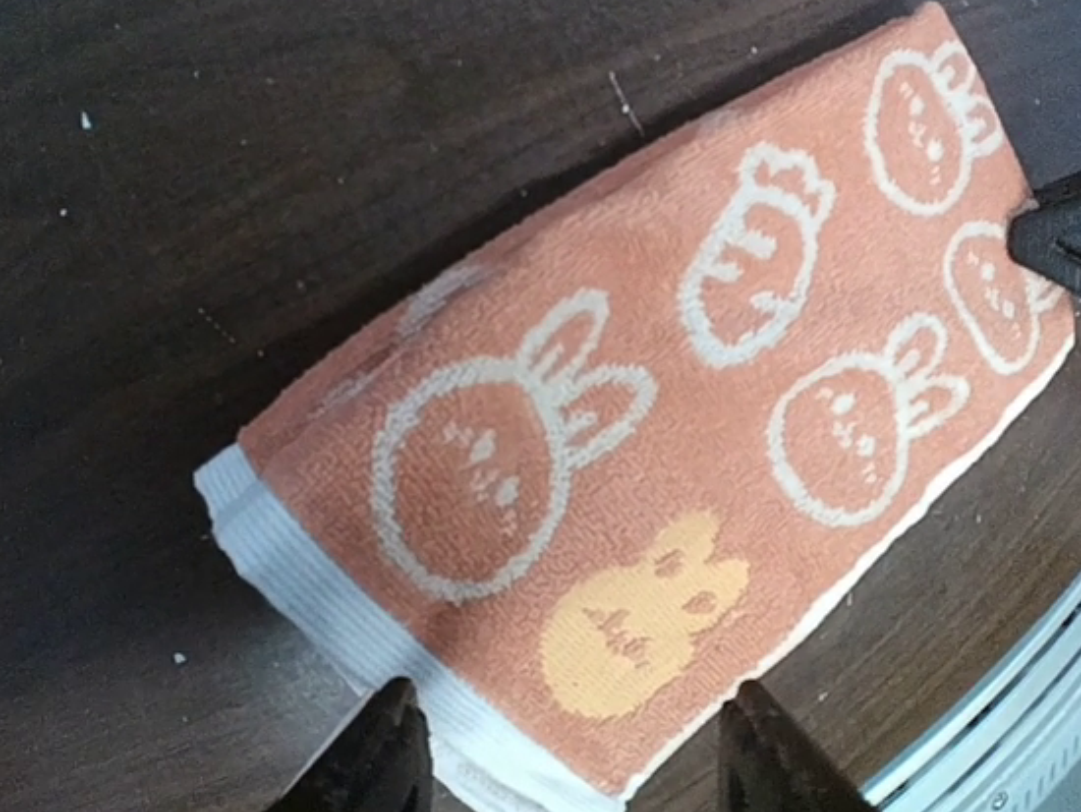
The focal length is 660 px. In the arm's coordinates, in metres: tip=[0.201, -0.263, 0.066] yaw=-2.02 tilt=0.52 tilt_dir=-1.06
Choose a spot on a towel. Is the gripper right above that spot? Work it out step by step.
Towel: pixel (592, 478)
Spot straight below the gripper: (514, 622)
Error right in the picture ≈ 0.018 m
Error up in the picture ≈ 0.030 m
Picture right, in the arm's axes = (cos(yaw), sin(yaw)) = (cos(-2.02), sin(-2.02)) = (-0.434, -0.901)
Picture up, in the arm's axes = (-sin(yaw), cos(yaw)) = (0.901, -0.434)
Move = error right × picture right + error up × picture up = 0.018 × (-0.434, -0.901) + 0.030 × (0.901, -0.434) = (0.019, -0.029) m
New position = tip + move = (0.201, -0.263) + (0.019, -0.029) = (0.220, -0.292) m
Length of the move = √(0.019² + (-0.029)²) = 0.035 m
Lined up (within 0.02 m)? 0.035 ≥ 0.02, so no
